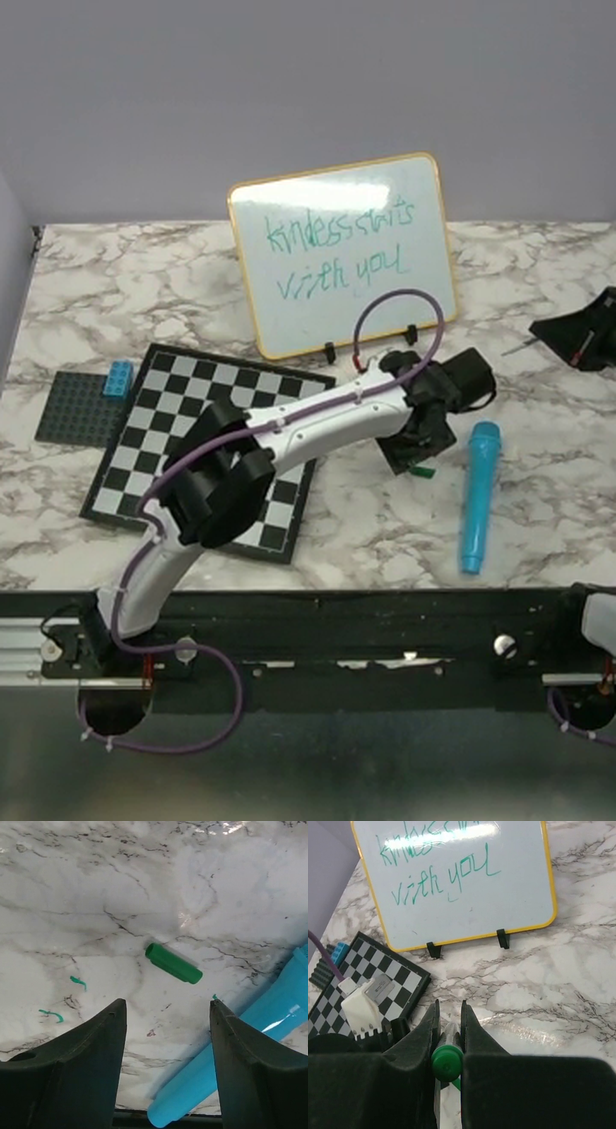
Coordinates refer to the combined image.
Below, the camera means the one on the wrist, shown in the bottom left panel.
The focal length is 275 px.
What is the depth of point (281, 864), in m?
0.169
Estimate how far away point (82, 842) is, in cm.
14.1
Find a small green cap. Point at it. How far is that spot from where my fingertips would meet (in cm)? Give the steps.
Where the fingertips would meet: at (168, 1004), depth ≈ 14.9 cm
Small green cap: at (173, 963), depth ≈ 18.4 cm
Forward = object depth - fingertip depth = 18.4 - 14.9 = 3.5 cm
Right of the fingertips ≈ 0.2 cm
Down from the fingertips ≈ -2.3 cm
Total distance = √(forward² + right² + down²) = √(3.5² + 0.2² + (-2.3)²) = 4.2 cm
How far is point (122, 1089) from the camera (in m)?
0.261
